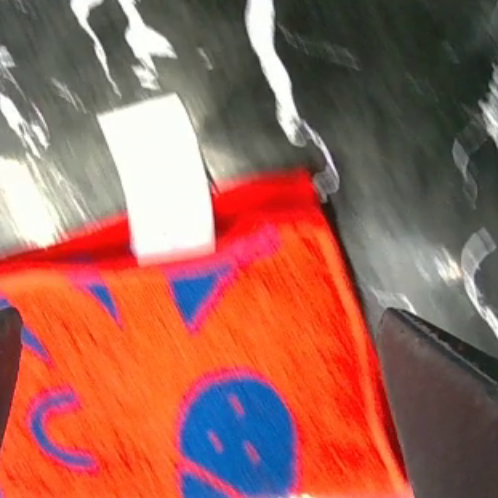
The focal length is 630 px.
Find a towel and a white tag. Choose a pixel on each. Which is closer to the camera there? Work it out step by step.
Towel: pixel (215, 378), depth ≈ 23.4 cm
White tag: pixel (151, 135), depth ≈ 20.6 cm
Depths: 20.6 < 23.4
Answer: white tag
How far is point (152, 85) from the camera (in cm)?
20.0
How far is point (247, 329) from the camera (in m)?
0.222
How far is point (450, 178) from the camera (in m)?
0.188
